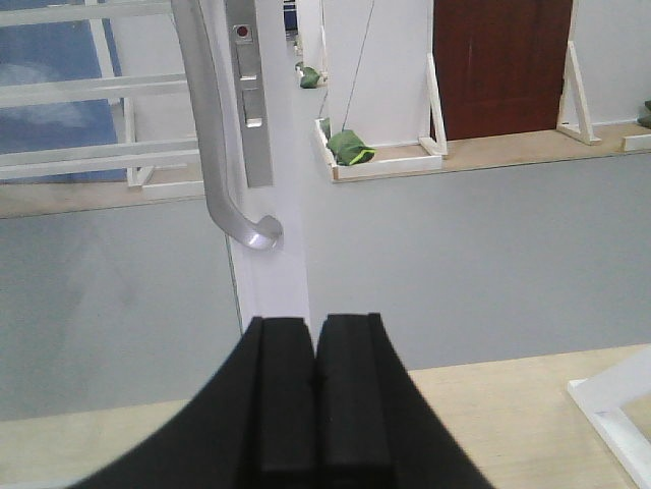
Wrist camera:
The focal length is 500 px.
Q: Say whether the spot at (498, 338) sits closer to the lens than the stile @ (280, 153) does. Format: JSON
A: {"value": false}
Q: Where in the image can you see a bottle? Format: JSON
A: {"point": null}
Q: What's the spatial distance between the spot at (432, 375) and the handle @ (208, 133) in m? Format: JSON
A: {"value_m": 1.17}
